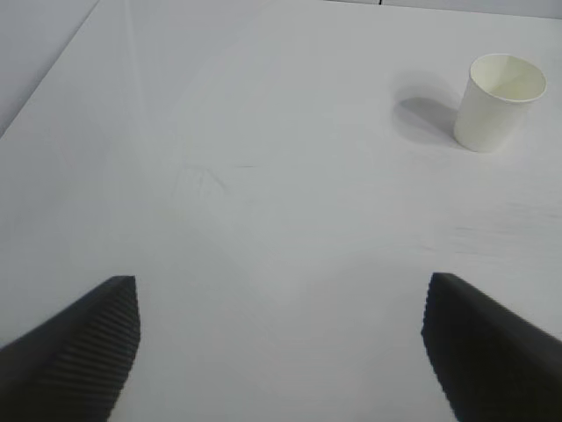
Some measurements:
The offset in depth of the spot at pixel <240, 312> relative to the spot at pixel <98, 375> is 11.5 in.
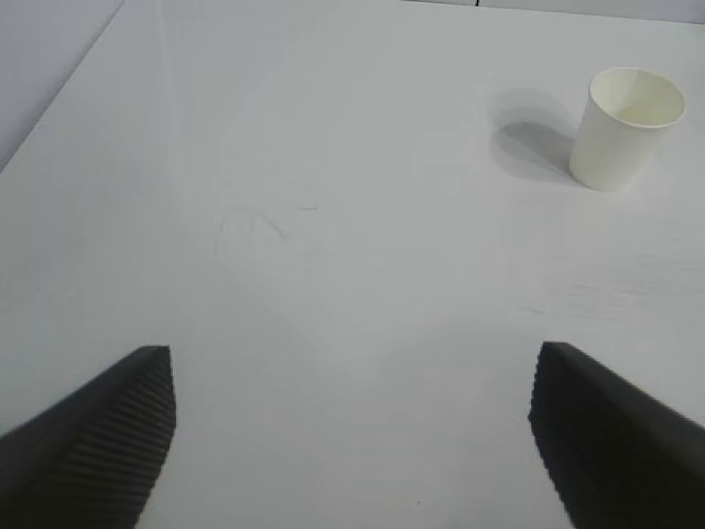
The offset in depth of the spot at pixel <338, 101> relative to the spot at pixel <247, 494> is 9.0 in.
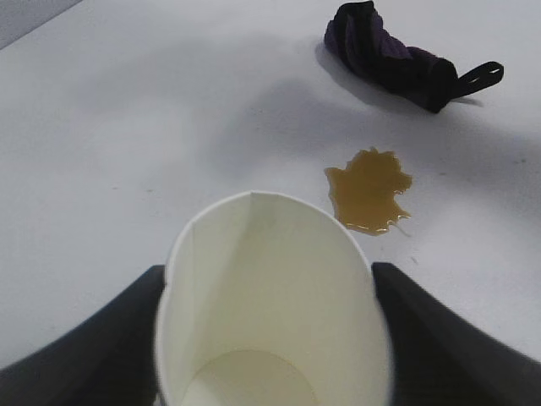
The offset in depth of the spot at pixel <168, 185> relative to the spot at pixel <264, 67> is -3.1 in.
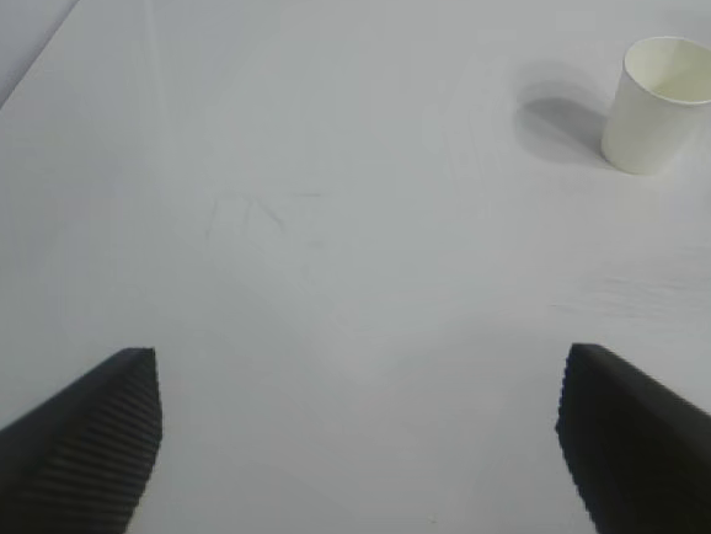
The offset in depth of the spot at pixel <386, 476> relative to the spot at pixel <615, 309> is -2.5 in.
